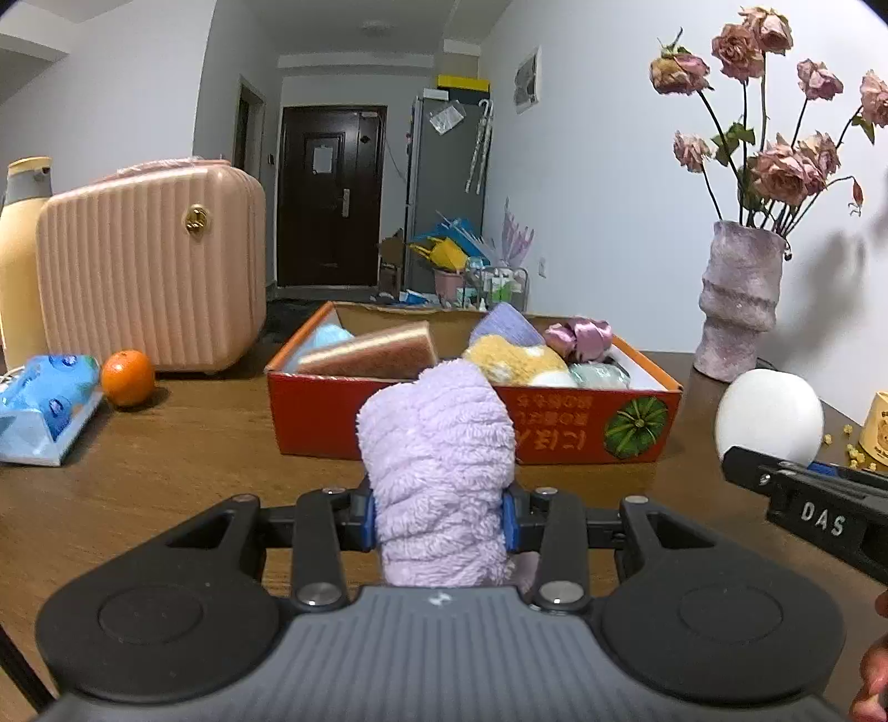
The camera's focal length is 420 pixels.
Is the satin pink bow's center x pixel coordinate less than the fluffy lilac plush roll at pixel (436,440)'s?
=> no
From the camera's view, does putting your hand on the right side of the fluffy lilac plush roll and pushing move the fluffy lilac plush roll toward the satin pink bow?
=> no
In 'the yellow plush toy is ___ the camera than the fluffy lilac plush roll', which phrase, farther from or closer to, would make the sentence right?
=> farther from
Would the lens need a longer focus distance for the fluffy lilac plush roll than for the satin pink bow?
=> no
